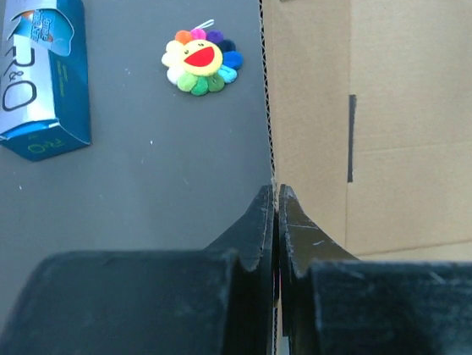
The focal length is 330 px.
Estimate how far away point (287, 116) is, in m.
0.167
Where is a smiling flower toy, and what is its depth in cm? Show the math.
Position in the image: (201, 60)
Opposite edges: (176, 35), (223, 86)
Apparent span = √((223 − 176)² + (86 − 35)²) = 69 px
True span ≈ 6.8 cm
Distance = focal length × true span ÷ apparent span = 330 × 6.8 ÷ 69 = 32.5 cm
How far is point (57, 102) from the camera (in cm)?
24.9
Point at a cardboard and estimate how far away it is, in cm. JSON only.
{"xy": [403, 73], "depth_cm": 18.9}
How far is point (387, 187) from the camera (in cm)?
20.9
